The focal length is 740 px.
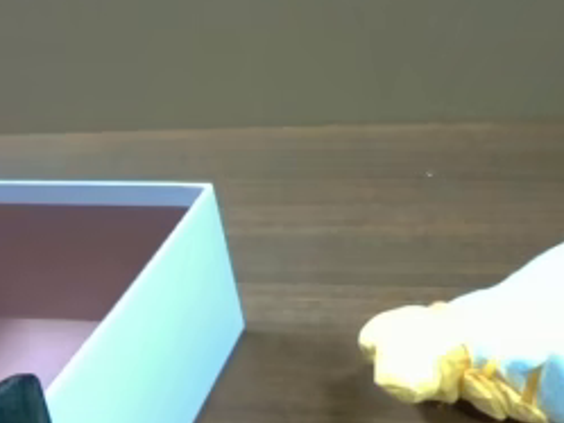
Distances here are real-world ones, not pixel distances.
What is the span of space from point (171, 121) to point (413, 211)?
27.6cm

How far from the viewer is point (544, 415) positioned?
0.30 meters

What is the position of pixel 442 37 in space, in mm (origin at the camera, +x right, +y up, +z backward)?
(131, 141, -577)

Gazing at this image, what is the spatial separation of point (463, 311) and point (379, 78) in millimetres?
328

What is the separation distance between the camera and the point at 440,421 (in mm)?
338

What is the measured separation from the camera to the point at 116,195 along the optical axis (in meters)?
0.40

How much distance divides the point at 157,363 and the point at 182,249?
50 millimetres

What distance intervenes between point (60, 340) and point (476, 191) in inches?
10.99

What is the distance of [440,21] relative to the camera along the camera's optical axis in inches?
22.45

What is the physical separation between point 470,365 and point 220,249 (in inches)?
5.56

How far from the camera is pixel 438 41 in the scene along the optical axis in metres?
0.58

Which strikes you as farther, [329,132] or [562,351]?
[329,132]

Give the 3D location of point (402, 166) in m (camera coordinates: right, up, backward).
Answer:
(0.093, 0.035, -0.559)

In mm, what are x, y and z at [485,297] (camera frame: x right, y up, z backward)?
(91, -39, -321)

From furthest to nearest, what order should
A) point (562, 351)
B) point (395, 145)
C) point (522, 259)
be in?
point (395, 145) → point (522, 259) → point (562, 351)

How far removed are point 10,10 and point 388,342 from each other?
49.2 centimetres

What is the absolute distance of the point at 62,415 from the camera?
0.27 meters

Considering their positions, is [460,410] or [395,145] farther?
[395,145]

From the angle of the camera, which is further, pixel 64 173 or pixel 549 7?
pixel 64 173

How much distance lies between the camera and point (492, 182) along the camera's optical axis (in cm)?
51.6

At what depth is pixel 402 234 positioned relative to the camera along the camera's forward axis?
1.565 ft

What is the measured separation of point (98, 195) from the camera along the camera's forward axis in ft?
1.32

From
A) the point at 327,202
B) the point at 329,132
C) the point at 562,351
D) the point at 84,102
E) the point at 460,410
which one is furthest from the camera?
the point at 84,102
